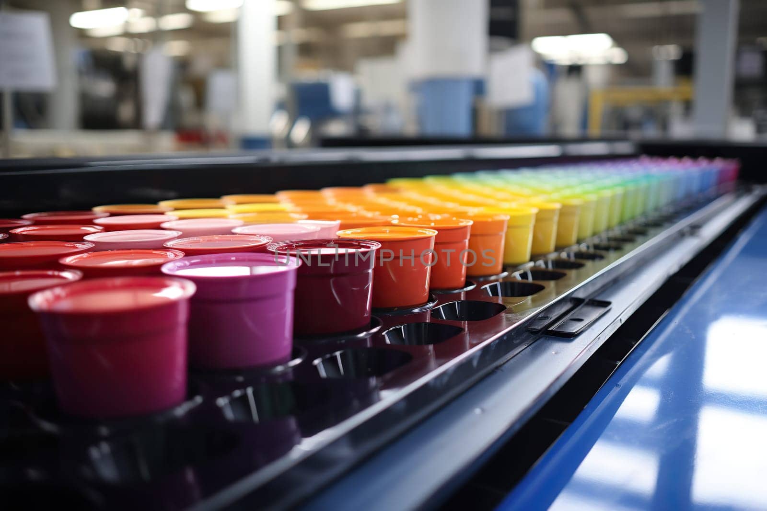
<question>Tell me the distance from the viewpoint to point 500,395. Tell me briefly.</question>
<answer>It's about 48.7 cm away.</answer>
<question>Does the circular hole in conveyor near 360,362 sit beyond the 30 cm mark from the camera? True or false?</question>
<answer>True.</answer>
<question>camera to the purple paint cup near 238,309 distance pls
Tell me briefly.</question>
<answer>Looks like 45.4 cm.</answer>
